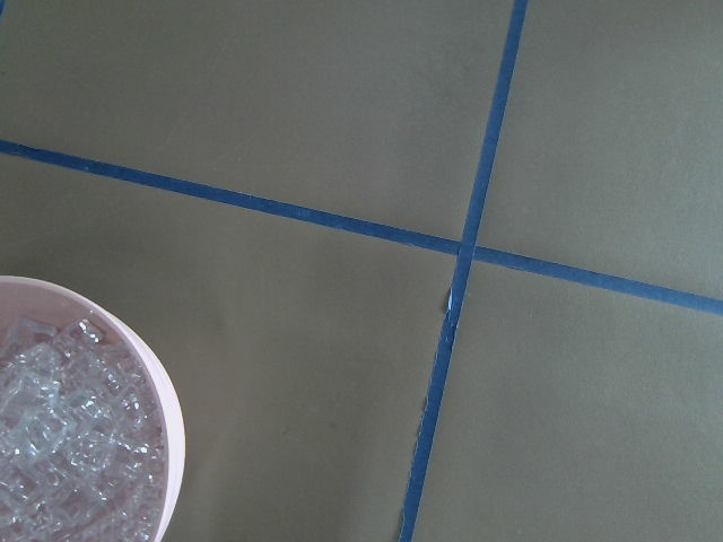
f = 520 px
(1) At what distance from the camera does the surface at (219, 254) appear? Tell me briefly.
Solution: Estimated at 37.9cm.
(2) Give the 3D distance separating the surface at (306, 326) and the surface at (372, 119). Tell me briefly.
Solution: About 16.2cm apart.
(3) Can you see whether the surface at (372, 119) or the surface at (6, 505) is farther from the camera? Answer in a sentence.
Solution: The surface at (372, 119) is further away.
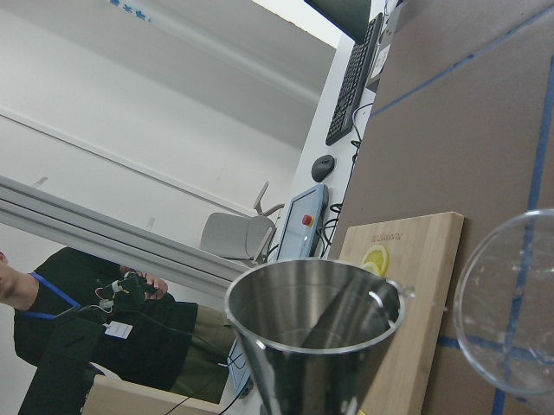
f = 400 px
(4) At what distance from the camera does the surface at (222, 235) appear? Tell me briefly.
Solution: Estimated at 226.0cm.
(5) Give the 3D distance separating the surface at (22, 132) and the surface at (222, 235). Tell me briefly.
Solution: About 131.5cm apart.
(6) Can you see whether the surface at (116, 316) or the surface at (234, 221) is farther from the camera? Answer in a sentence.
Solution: The surface at (234, 221) is further away.
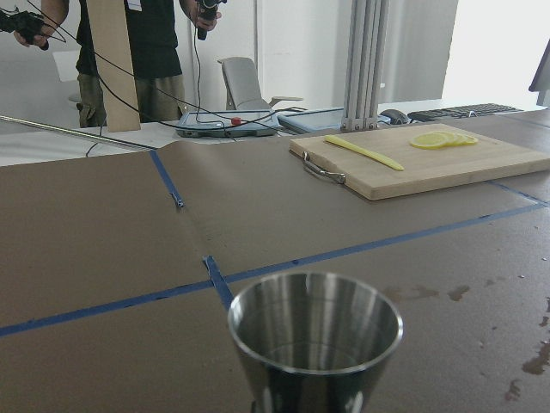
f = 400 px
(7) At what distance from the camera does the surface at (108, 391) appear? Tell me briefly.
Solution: Estimated at 23.2cm.
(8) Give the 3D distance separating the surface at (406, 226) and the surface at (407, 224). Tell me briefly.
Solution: About 0.5cm apart.
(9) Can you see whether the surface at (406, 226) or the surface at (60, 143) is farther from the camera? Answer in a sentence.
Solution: The surface at (60, 143) is further away.
